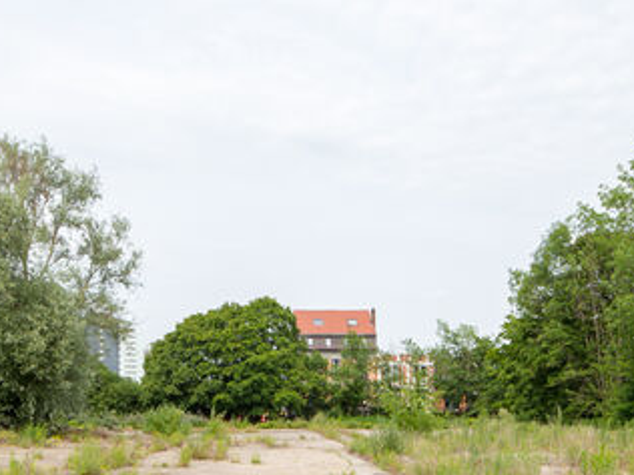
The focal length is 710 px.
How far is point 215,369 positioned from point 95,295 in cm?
2626

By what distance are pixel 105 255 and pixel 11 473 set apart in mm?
25652

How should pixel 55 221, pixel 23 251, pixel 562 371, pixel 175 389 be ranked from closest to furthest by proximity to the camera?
pixel 23 251 → pixel 55 221 → pixel 562 371 → pixel 175 389

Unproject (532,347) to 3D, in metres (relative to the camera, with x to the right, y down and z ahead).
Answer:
(13.41, 6.98, 45.92)

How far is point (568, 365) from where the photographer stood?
4378 cm

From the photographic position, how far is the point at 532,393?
47.1 meters

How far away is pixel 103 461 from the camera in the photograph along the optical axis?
1435cm

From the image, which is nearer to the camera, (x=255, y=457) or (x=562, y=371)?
(x=255, y=457)

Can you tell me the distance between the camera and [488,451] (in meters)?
15.1

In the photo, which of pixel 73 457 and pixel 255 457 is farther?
pixel 255 457

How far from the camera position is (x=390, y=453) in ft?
58.5

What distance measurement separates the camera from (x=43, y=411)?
24887mm

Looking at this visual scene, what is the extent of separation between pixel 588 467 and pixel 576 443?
4.02 m

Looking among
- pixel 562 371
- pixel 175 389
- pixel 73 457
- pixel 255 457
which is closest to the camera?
pixel 73 457

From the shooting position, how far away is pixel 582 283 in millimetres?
44140

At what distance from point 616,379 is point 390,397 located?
22213mm

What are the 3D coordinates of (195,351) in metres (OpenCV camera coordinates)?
(-10.75, 10.10, 61.67)

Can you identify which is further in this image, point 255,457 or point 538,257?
point 538,257

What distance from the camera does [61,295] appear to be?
25.2 m

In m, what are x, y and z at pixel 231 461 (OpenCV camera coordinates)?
(-2.20, 5.75, 17.89)

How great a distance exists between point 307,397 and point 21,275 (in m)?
46.7

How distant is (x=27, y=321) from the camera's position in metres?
24.4

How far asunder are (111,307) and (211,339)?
86.1ft
